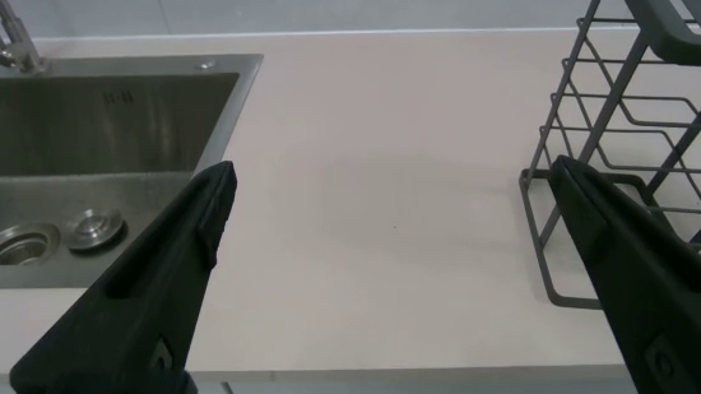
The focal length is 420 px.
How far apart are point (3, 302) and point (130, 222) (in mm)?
305

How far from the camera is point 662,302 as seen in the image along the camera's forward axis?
0.078 metres

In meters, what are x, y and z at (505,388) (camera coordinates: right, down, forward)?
(0.113, 0.140, 0.297)

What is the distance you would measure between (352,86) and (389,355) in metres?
0.377

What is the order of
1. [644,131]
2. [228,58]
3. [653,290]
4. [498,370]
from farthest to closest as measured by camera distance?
[228,58] > [644,131] > [498,370] > [653,290]

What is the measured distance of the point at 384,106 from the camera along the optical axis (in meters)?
0.514

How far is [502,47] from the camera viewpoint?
62.3 centimetres

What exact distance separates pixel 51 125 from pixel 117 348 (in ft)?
2.452

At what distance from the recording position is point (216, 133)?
48.8 centimetres

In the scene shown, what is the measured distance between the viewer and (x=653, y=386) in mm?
82

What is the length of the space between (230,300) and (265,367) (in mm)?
65

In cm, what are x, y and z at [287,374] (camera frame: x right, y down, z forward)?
(-4.3, 11.9, 27.9)

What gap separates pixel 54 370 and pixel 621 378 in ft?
1.118

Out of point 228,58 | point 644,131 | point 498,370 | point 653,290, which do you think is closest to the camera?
point 653,290

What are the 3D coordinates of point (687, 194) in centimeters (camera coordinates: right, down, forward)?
(31.8, -0.2, 37.8)

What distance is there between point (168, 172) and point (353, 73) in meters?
0.351

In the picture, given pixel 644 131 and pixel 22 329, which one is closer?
pixel 22 329

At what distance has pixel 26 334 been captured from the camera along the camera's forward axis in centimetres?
31.0

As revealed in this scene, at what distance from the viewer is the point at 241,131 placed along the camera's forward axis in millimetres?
488

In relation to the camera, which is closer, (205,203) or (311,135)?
(205,203)

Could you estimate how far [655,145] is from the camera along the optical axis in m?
0.433

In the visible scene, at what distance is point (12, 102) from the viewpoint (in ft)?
2.113
